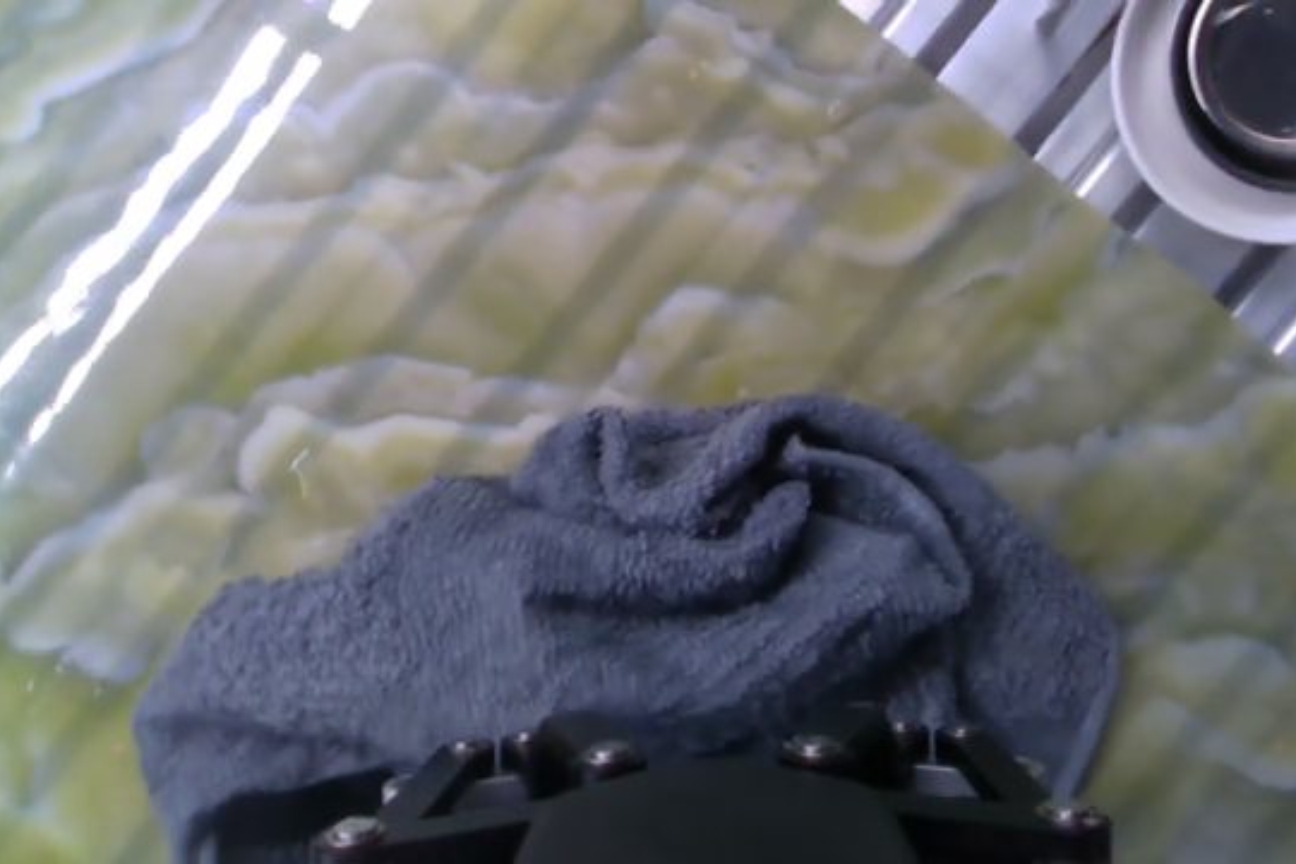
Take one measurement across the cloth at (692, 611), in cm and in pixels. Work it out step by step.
Real size ≈ 25.2 cm
Edge pixels: (174, 651), (1084, 582)
Apparent size = √((1084 - 174)² + (651 - 582)²) = 913 px
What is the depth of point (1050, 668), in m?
0.323
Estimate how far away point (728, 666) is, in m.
0.264
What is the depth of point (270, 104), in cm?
35.2
